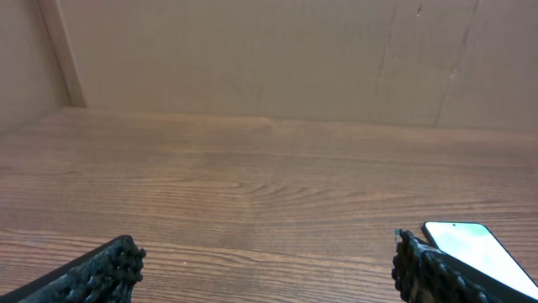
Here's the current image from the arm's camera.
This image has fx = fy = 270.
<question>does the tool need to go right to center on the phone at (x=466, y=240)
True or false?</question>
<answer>true</answer>
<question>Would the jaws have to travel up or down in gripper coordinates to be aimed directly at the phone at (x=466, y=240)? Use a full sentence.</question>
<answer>In the tool frame, pointing straight at the phone at (x=466, y=240) requires the gripper to move down.</answer>
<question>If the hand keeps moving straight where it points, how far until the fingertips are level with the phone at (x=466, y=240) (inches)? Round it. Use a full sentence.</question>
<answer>The gripper's remaining advance to be level with the phone at (x=466, y=240) is 7 in.</answer>
